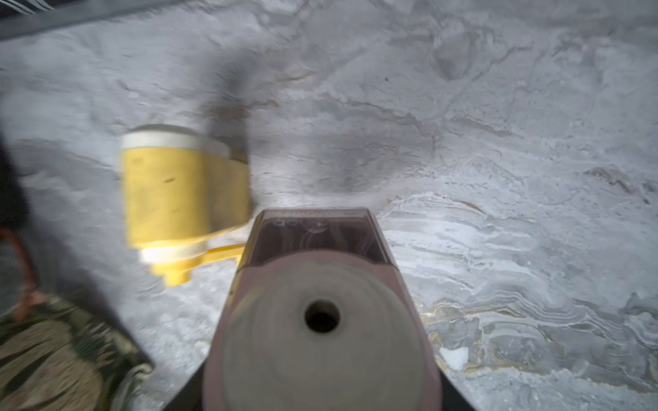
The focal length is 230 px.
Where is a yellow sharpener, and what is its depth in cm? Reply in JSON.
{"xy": [186, 174], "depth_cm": 12.5}
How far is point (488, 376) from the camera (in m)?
0.181
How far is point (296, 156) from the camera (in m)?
0.197
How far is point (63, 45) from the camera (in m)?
0.226
